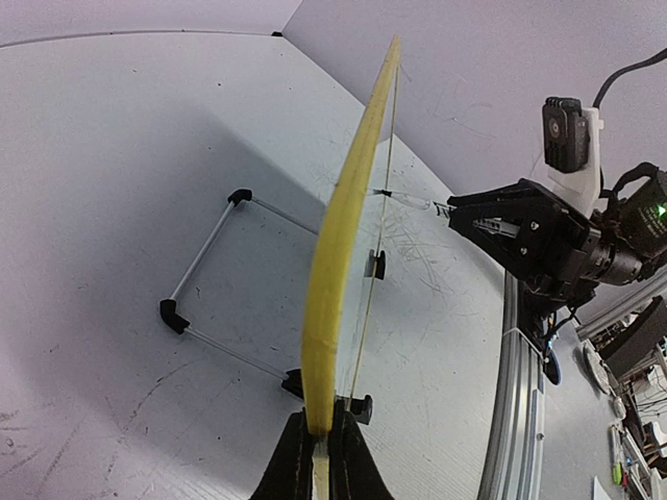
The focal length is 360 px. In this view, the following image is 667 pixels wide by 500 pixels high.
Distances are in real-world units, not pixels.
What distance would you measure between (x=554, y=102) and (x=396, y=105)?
566mm

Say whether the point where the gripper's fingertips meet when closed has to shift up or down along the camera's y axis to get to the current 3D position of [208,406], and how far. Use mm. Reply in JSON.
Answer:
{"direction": "down", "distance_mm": 54}

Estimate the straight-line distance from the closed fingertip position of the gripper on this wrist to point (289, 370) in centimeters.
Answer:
17.1

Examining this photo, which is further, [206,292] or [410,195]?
[410,195]

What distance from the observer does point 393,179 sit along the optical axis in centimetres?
57.5

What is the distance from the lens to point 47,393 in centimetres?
14.8

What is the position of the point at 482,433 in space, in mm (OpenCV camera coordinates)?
(177, 214, 333)

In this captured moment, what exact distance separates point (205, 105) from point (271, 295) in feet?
0.844

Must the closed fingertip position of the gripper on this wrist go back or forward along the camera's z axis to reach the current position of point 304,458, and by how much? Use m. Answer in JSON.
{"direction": "back", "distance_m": 0.021}

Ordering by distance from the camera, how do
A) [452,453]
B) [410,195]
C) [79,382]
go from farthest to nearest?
1. [410,195]
2. [452,453]
3. [79,382]

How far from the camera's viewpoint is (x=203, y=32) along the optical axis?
539 mm

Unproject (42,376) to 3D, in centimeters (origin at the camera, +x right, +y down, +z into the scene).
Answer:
(-16.4, 7.7, 15.1)

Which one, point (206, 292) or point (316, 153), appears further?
point (316, 153)

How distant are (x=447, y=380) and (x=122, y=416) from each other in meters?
0.319

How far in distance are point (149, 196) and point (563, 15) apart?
77.7cm

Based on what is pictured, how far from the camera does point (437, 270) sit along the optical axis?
48.1cm

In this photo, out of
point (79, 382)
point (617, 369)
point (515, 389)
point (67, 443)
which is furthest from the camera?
point (617, 369)

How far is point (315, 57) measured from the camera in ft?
2.512

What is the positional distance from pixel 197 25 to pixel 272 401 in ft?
2.079

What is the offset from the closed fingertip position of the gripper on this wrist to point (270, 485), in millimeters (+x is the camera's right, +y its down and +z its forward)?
(-11, -4, -36)

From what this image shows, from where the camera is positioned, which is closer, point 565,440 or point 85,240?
point 85,240

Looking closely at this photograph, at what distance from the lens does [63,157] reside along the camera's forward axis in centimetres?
23.8

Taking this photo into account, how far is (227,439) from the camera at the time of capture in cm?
19.8

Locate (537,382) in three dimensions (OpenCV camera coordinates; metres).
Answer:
(0.325, 0.213, 0.447)

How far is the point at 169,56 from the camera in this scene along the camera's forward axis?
41.8 centimetres

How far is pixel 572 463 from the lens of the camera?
0.403 m

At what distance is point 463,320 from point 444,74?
1.680 ft
